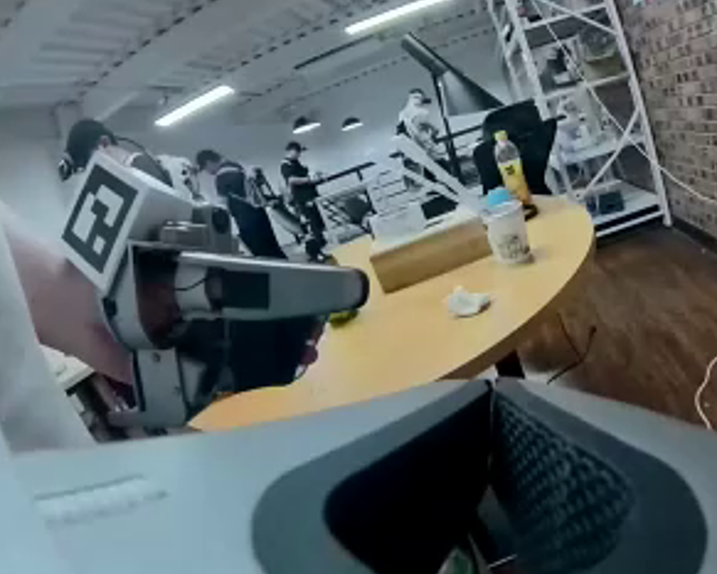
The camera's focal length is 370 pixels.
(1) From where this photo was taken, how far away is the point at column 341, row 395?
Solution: The camera is 49.0 cm from the point at column 341, row 395.
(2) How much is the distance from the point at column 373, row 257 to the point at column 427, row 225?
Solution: About 12.8 cm apart.
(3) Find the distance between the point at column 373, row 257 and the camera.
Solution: 73.5 cm.
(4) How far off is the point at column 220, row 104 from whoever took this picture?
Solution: About 466.5 cm from the camera.
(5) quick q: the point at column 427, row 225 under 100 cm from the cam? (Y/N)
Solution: Y
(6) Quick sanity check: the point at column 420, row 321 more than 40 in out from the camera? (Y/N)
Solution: N
